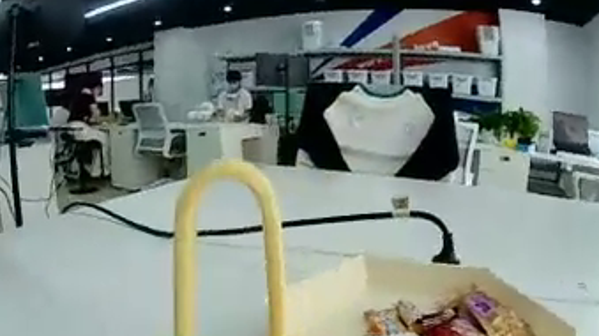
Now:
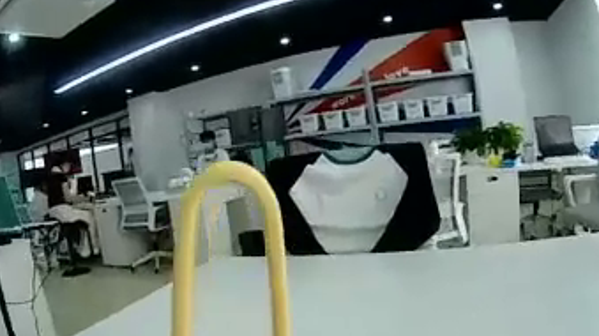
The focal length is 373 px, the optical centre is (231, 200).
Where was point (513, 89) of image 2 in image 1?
[537, 82]
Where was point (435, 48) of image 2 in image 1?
[468, 29]
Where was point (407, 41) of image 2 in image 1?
[441, 17]
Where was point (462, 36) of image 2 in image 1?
[496, 23]
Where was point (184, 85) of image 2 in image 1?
[213, 25]
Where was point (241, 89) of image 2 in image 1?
[270, 36]
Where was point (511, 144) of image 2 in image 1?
[528, 131]
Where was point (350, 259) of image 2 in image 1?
[373, 178]
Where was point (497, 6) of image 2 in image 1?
[535, 1]
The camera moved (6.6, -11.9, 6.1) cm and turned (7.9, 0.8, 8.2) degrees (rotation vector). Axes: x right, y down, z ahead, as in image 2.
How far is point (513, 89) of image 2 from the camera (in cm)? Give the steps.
Same point in image 1: (537, 82)
Lens distortion: too large to triangulate
Depth by eye ≈ 335.7 cm
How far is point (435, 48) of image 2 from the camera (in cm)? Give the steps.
Same point in image 1: (468, 29)
Lens distortion: too large to triangulate
Depth by eye ≈ 398.5 cm
